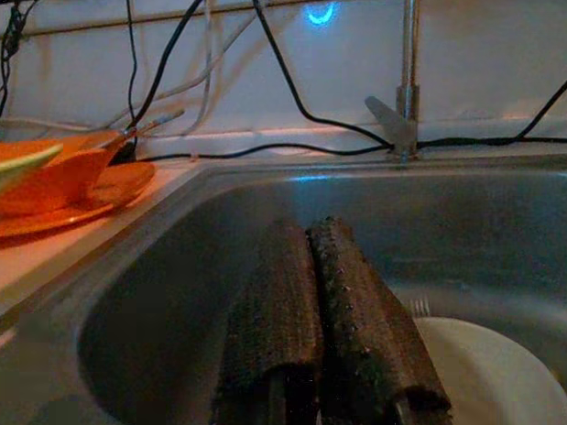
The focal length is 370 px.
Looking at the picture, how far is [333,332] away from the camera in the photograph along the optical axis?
6.3cm

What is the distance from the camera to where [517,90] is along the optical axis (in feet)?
1.52

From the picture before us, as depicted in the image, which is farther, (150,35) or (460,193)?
(150,35)

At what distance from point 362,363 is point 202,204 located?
1.183 ft

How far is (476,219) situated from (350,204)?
0.489 feet

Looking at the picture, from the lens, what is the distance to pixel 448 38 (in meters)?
0.45

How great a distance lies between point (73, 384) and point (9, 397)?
0.080 ft

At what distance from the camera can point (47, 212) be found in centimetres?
37.5

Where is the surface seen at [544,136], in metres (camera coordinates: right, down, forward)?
(0.340, -0.100, 0.470)

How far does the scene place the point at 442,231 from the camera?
0.45 m

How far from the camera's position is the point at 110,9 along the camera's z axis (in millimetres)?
488

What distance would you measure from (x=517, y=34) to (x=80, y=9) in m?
0.57

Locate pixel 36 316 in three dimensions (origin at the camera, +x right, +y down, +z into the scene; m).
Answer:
(-0.146, 0.061, 0.214)

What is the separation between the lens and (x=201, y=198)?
411 millimetres

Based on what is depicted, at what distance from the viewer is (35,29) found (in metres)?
0.53

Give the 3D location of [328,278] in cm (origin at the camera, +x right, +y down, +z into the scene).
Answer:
(0.9, 1.3, 7.1)

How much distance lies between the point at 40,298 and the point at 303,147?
376mm

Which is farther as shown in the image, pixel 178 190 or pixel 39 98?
pixel 39 98

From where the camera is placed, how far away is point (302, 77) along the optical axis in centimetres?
49.7

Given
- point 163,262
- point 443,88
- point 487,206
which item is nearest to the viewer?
point 163,262

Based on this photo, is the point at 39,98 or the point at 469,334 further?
the point at 39,98

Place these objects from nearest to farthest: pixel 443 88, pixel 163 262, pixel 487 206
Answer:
pixel 163 262
pixel 487 206
pixel 443 88

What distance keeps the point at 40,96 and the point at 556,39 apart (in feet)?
2.41
